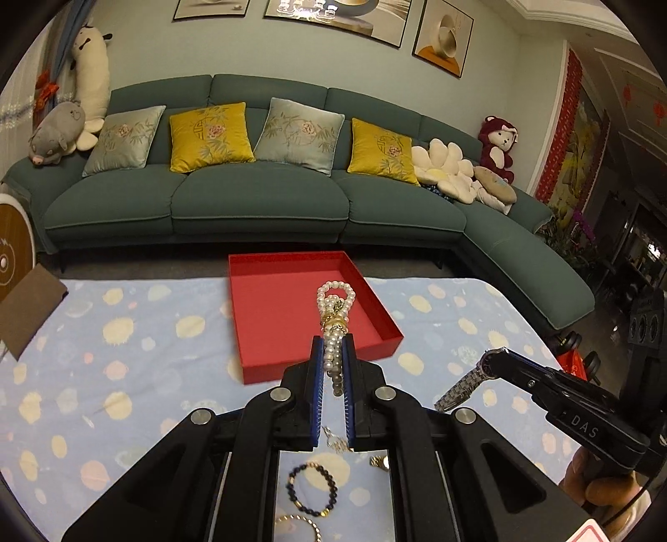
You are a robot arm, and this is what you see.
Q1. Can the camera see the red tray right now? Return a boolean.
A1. True

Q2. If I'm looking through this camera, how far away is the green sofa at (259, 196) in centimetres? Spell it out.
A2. Ninety centimetres.

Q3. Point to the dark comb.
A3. Not visible.

